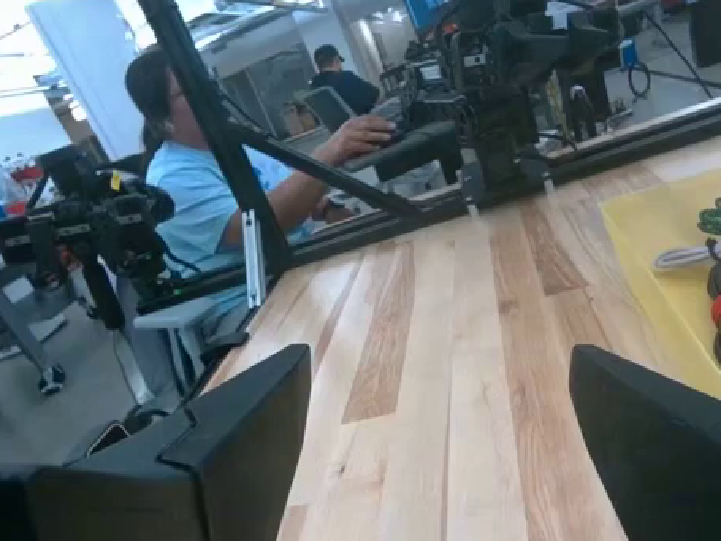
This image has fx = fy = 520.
distance camera point x=125, y=284
Tell me briefly.
Answer:
I'd say 902 mm.
Which of these two is further from the camera: point x=84, y=88, point x=260, y=343? Tell me briefly.
Answer:
I think point x=84, y=88.
Judging from the image, how far is point x=160, y=400 from point x=125, y=284? Tell me briefly.
Answer:
I get 389 mm.
Estimate the distance between the camera and point x=683, y=441. Tell me briefly.
Answer:
68 mm or so.
Work out how far point x=260, y=343 is from point x=683, y=441. Tell me briefly.
Answer:
About 568 mm, straight-line.
